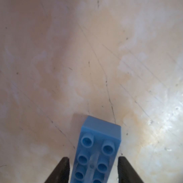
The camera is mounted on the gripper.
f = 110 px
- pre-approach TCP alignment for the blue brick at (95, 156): right 0.1 in; up 0.4 in
